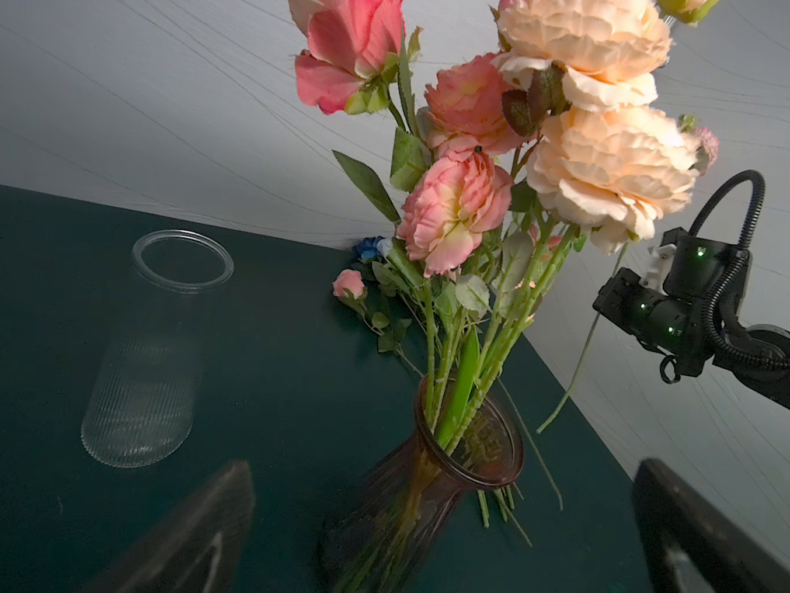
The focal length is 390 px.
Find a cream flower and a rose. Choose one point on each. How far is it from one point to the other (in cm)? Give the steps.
Cream flower: at (584, 23), depth ≈ 15.2 cm
Rose: at (612, 174), depth ≈ 16.5 cm
Gap in the image plane ≈ 5.4 cm
Depth gap = 16.5 - 15.2 = 1.3 cm
Straight-line distance = √(gap in the image plane² + depth gap²) = √(5.4² + 1.3²) = 5.6 cm
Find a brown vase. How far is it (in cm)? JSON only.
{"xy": [382, 527], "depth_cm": 32.1}
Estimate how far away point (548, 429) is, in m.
0.717
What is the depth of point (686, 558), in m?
0.076
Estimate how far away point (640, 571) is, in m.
0.576
